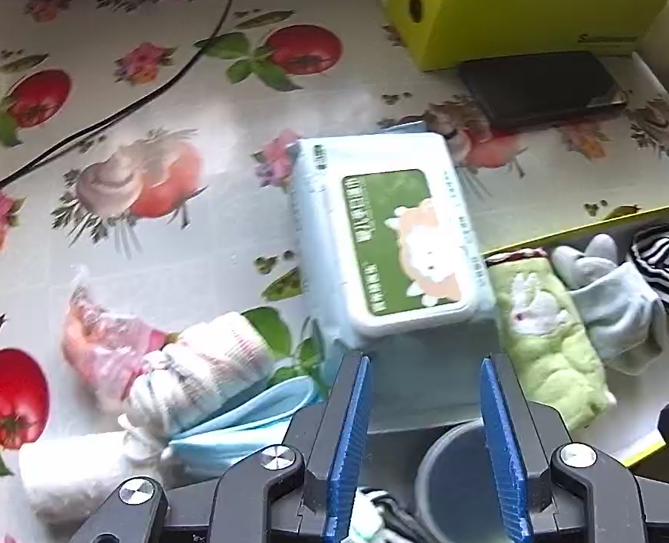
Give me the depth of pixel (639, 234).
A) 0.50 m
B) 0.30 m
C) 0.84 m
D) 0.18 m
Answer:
B
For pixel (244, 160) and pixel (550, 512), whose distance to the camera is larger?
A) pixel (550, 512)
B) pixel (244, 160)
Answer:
B
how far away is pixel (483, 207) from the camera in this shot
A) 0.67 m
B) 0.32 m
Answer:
B
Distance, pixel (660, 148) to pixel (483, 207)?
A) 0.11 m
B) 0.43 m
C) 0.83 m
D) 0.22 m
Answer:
D
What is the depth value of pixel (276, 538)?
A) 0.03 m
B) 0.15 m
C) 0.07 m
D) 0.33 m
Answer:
C
